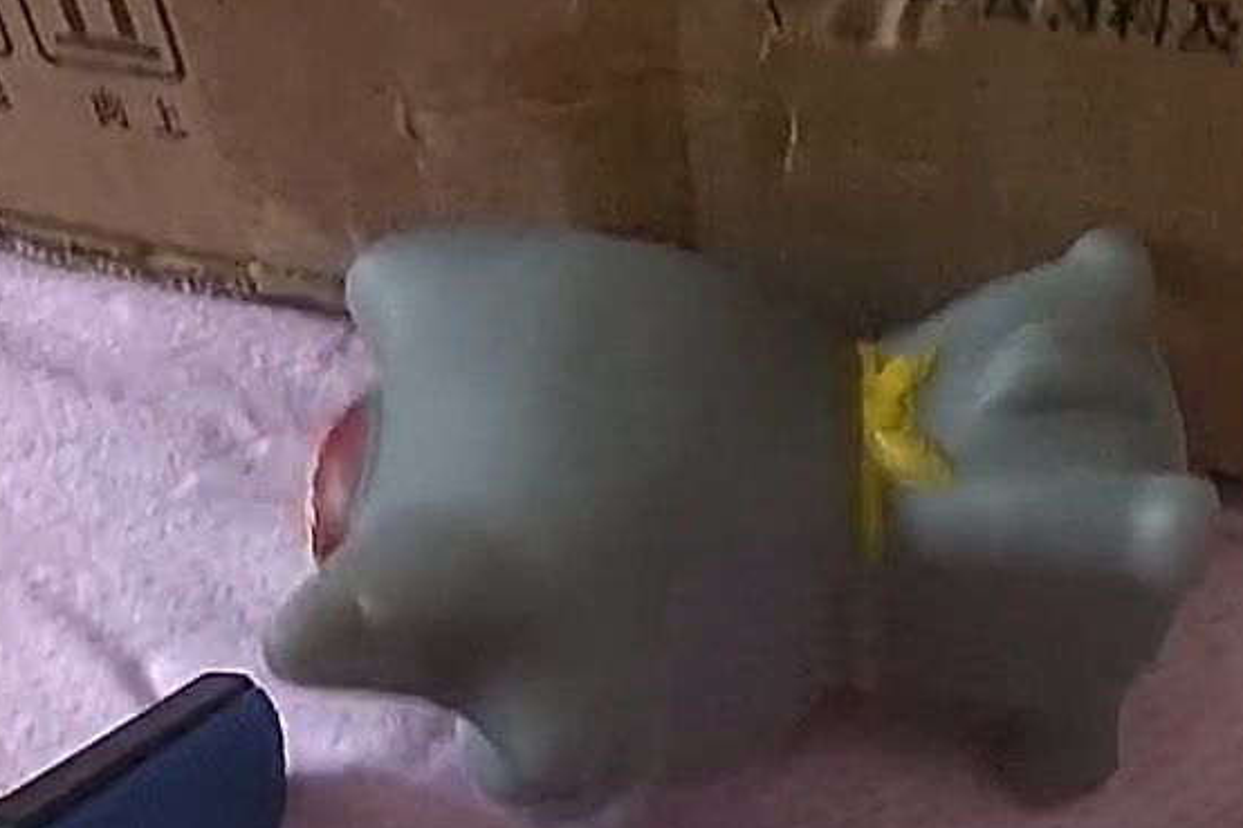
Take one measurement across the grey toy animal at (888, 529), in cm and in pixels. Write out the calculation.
True size ~ 7.3 cm
Edges: (313, 525), (1213, 532)
Apparent size = sqrt((1213 - 313)**2 + (532 - 525)**2) = 900 px
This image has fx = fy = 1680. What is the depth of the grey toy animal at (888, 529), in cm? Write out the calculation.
Depth = focal length * true size / apparent size = 1680 * 7.3 / 900 = 13.6 cm
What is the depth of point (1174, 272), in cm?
15.0
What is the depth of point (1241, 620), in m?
0.166
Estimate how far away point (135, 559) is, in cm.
16.9
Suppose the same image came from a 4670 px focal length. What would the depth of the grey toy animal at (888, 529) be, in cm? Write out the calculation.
Depth = focal length * true size / apparent size = 4670 * 7.3 / 900 = 37.9 cm
